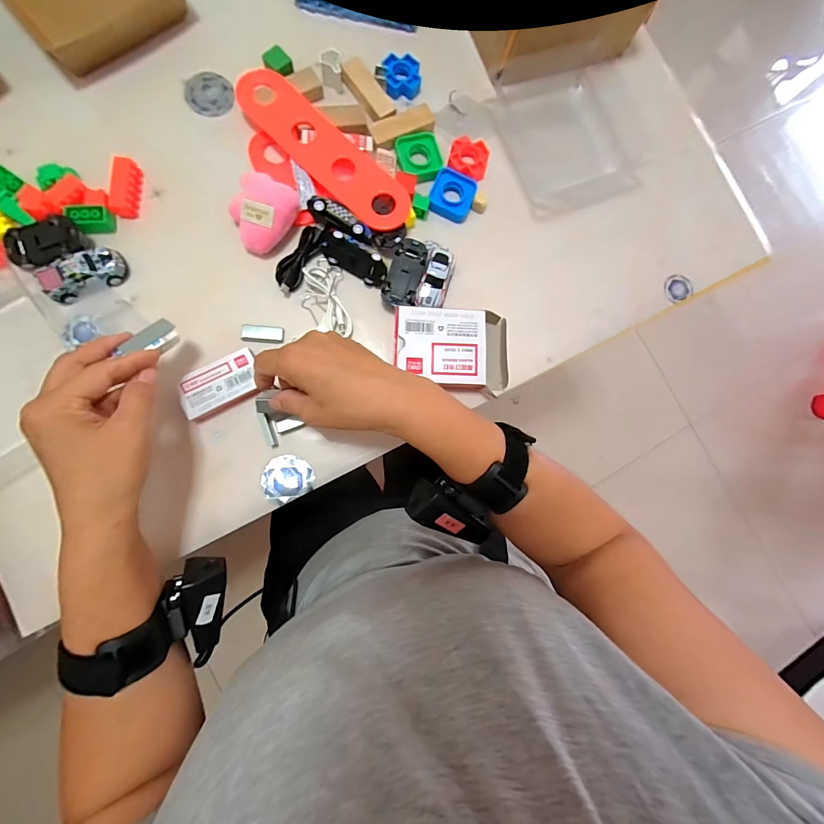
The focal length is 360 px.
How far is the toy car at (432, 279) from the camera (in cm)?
34.8
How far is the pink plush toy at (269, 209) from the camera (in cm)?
32.7
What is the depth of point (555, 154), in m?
0.382
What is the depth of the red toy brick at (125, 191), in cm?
32.2
